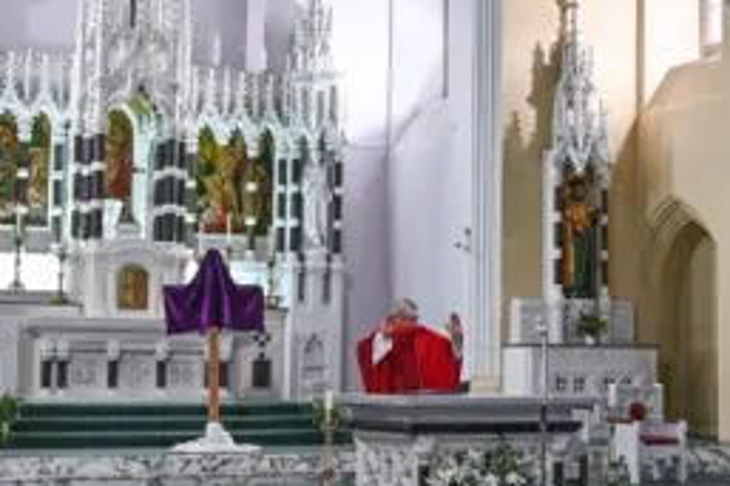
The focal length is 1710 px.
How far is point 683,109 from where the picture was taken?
16.6 m

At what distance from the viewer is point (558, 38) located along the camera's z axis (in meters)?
17.2

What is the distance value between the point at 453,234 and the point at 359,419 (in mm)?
8137

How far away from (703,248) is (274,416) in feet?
15.0

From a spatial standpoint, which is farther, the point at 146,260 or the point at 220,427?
the point at 146,260

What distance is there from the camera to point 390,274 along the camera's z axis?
20384 millimetres

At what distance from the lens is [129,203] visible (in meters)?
18.5

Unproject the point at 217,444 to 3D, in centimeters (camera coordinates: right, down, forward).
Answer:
(-123, 169, 1472)

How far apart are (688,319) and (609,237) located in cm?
122

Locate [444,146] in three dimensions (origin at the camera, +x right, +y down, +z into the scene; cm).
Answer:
(87, -106, 1883)

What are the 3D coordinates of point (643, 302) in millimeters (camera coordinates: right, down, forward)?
(2797, 604, 17128)

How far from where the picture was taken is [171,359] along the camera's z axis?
1720cm

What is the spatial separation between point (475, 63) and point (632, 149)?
1817 millimetres

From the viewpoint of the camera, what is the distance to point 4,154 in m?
18.3

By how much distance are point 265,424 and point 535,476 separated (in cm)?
707

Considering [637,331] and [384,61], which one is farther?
[384,61]

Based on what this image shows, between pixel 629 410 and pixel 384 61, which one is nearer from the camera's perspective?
pixel 629 410

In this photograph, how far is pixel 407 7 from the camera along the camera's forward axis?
20.5 m

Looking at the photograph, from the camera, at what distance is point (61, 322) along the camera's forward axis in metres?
16.6

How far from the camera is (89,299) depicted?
17.9m

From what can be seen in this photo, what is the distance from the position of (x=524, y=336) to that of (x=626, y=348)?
1.03 meters
